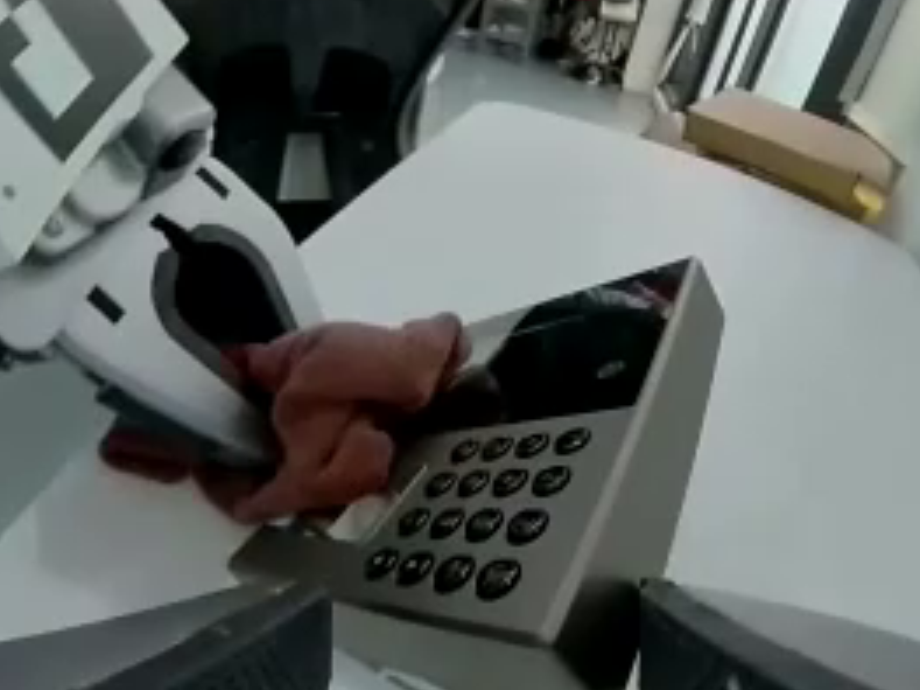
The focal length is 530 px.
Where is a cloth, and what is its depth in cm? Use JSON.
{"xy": [341, 383], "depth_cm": 16.2}
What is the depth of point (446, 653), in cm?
9.8
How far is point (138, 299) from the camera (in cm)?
14.7
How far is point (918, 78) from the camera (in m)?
0.988
